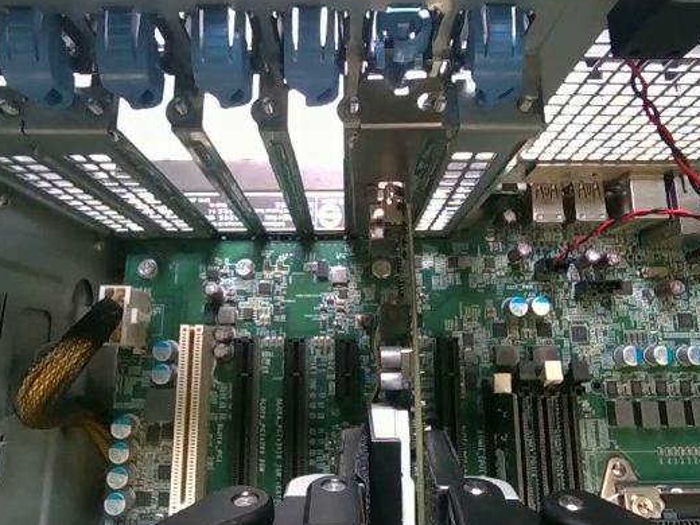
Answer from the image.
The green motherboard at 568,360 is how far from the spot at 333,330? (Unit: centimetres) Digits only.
10
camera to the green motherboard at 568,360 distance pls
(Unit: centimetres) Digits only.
22
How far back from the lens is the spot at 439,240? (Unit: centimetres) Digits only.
23
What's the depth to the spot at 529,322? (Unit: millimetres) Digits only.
224
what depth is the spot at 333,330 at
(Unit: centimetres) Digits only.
22
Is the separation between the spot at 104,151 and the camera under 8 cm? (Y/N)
N.
